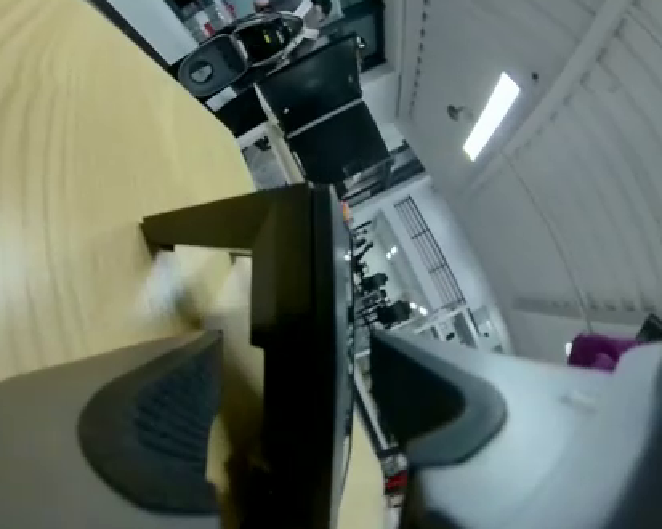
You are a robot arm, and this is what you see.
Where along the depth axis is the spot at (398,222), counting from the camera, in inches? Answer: Close to 208 in.
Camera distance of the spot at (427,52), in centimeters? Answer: About 217 cm from the camera.
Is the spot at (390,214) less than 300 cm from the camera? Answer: No.
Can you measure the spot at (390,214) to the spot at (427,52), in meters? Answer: The distance is about 3.42 m.
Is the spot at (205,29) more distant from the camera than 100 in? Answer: No.
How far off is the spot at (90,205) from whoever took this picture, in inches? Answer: Roughly 3 in from the viewpoint.
